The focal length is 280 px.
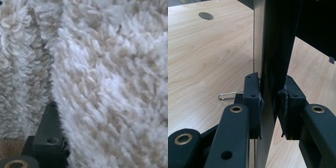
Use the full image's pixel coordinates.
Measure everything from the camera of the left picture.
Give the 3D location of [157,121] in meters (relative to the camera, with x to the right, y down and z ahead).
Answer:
(0.019, 0.010, 0.071)

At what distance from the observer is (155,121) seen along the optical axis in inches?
2.80

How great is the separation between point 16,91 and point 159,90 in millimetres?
56

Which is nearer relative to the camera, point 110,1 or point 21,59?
point 110,1

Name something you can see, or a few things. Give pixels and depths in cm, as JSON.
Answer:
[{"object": "fluffy beige-and-white cloth", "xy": [119, 57], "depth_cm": 7.4}]

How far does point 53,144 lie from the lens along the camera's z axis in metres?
0.075

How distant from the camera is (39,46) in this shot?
9.6 centimetres

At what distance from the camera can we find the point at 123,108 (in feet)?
0.234

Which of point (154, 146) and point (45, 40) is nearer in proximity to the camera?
point (154, 146)

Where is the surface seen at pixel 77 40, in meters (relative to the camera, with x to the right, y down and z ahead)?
(-0.002, -0.012, 0.078)

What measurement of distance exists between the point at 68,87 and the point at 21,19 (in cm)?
3.1

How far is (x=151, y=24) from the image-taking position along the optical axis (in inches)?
2.91

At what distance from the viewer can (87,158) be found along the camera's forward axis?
0.072 m

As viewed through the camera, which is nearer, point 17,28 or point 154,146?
point 154,146

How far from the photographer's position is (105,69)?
7.4 cm

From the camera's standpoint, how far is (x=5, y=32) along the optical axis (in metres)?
0.095

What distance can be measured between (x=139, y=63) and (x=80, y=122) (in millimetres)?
22

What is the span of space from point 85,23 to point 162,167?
0.142 feet
